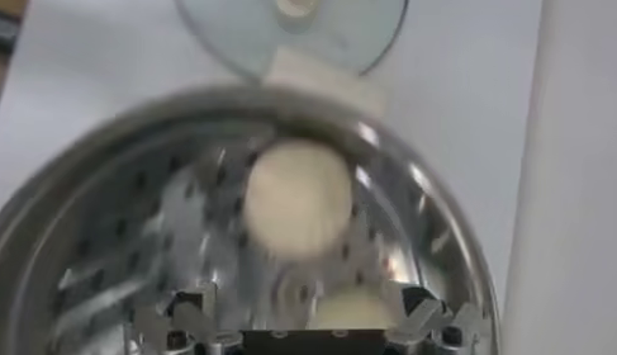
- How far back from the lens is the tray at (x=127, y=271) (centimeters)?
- roughly 26cm
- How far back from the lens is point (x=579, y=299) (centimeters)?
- roughly 55cm
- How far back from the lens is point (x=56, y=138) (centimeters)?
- roughly 39cm
